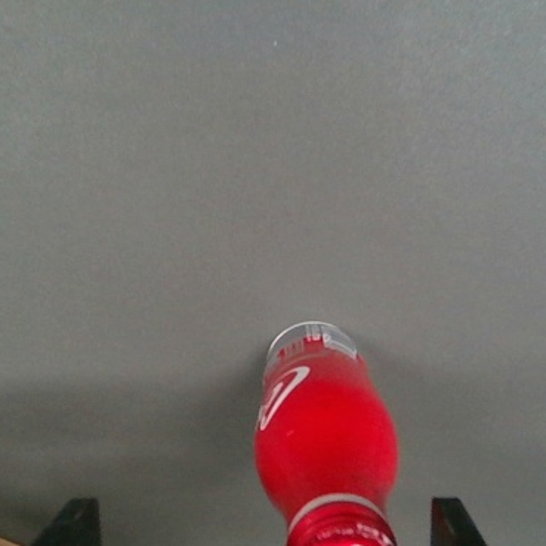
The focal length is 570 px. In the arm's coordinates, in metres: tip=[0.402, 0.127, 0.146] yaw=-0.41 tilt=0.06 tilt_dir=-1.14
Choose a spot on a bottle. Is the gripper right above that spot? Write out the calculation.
Bottle: pixel (329, 460)
Going straight down, the gripper lands at: (261, 462)
Error right in the picture ≈ 0.020 m
Error up in the picture ≈ 0.007 m
Picture right, in the arm's axes = (cos(yaw), sin(yaw)) = (cos(-0.41), sin(-0.41)) = (0.917, -0.399)
Picture up, in the arm's axes = (-sin(yaw), cos(yaw)) = (0.399, 0.917)
Move = error right * picture right + error up * picture up = 0.020 * (0.917, -0.399) + 0.007 * (0.399, 0.917) = (0.021, -0.002) m
Target = tip + move = (0.402, 0.127) + (0.021, -0.002) = (0.423, 0.125) m
Length of the move = sqrt(0.021^2 + (-0.002)^2) = 0.021 m
Lined up (within 0.02 m)? 0.021 >= 0.02, so no
